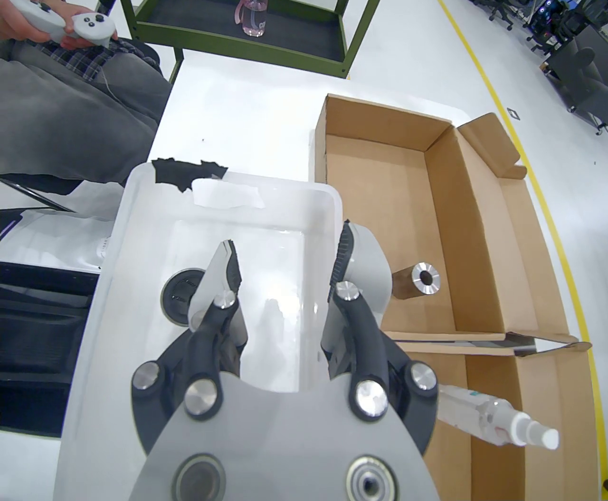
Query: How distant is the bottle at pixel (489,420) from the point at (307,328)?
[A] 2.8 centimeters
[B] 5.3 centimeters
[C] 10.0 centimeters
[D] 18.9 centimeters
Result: [D]
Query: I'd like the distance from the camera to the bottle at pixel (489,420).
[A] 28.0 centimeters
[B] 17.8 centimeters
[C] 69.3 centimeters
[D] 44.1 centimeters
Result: [B]
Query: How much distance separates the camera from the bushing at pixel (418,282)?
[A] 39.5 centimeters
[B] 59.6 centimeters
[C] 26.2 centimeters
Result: [C]
